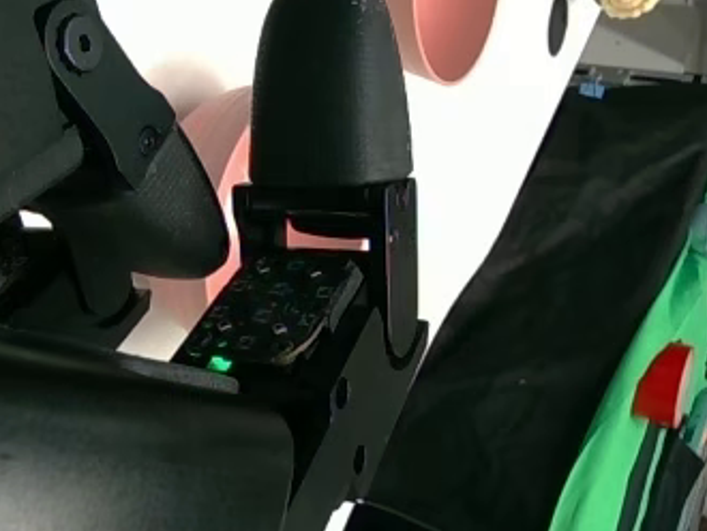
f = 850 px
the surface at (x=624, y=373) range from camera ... 86 centimetres
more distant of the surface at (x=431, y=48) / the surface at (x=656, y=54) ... the surface at (x=656, y=54)
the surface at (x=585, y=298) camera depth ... 90 centimetres
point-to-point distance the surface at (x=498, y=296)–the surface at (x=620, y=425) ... 17 centimetres
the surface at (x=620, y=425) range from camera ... 85 centimetres
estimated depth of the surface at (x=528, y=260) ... 92 centimetres
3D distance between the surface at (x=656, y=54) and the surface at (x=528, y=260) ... 94 centimetres
